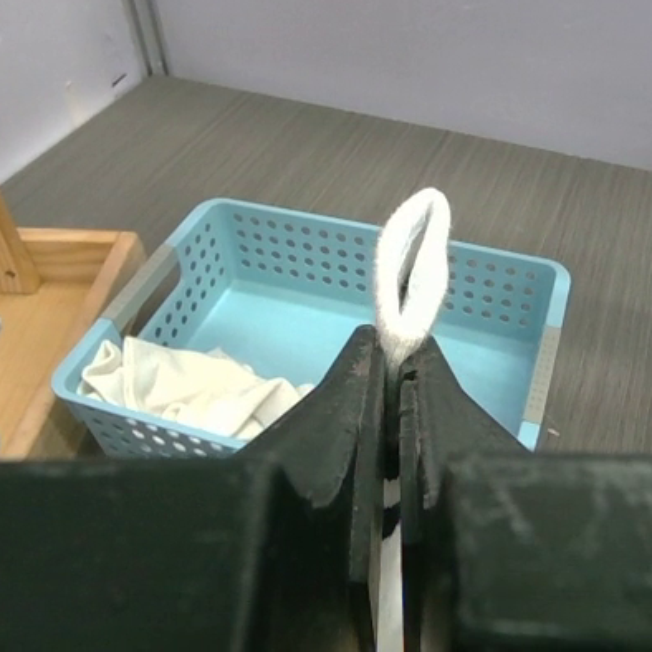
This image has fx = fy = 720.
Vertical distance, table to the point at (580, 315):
0mm.
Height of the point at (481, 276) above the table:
61mm.
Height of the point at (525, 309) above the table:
39mm.
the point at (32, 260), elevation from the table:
35mm.
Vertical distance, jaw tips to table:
315mm.
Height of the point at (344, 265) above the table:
44mm.
